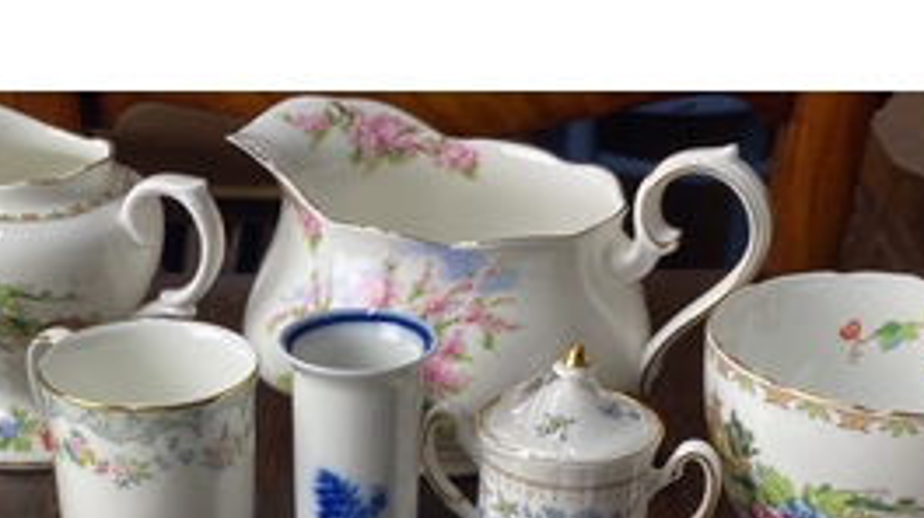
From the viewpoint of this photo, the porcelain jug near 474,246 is 0.643 m away.
